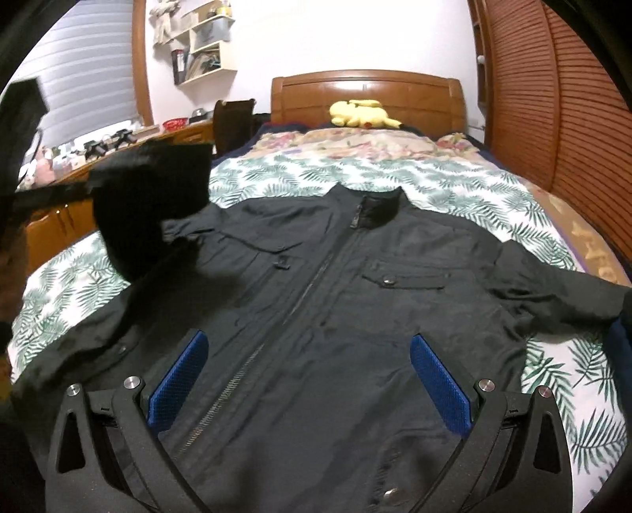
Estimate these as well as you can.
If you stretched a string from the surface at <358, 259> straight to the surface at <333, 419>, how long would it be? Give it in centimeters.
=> My estimate is 22.9 cm.
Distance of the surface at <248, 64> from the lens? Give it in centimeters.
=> About 149.9 cm.
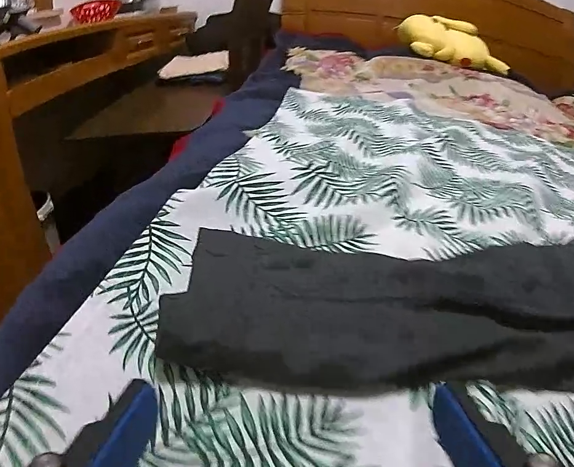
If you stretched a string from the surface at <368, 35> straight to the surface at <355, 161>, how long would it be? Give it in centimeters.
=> My estimate is 124.3 cm.
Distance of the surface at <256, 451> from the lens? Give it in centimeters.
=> About 17.5 cm.
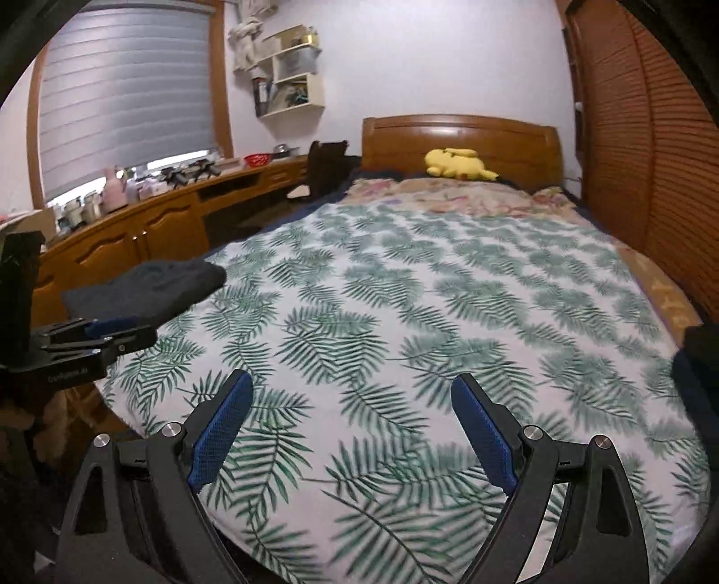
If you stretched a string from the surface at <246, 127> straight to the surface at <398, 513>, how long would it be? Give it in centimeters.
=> My estimate is 243.5 cm.
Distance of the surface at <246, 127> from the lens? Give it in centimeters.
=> About 181.8 cm.
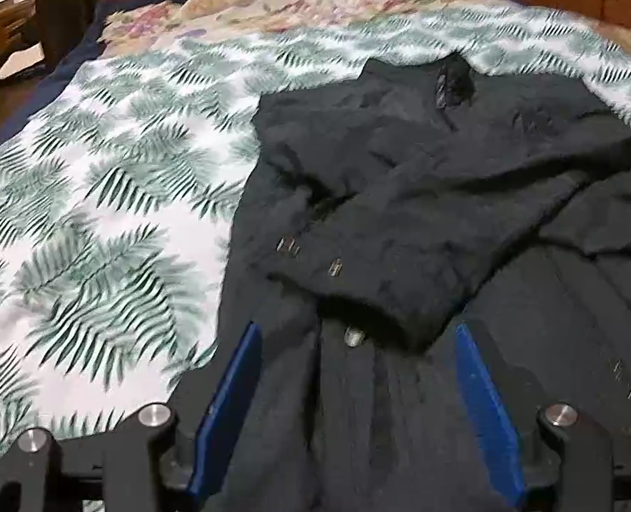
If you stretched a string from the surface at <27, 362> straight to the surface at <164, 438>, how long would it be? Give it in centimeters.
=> My estimate is 27.8 cm.
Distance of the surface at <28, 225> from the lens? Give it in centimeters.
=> About 42.9 cm.
